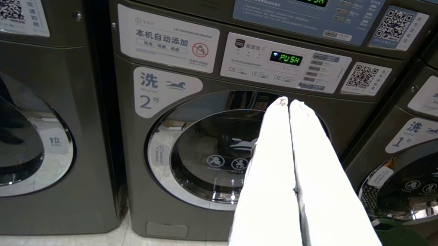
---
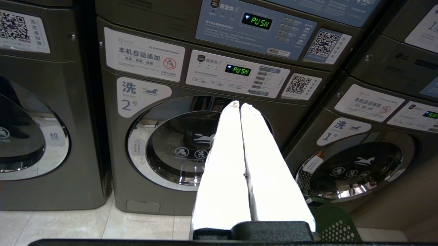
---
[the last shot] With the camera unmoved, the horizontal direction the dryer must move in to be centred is right.
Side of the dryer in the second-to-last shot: left.
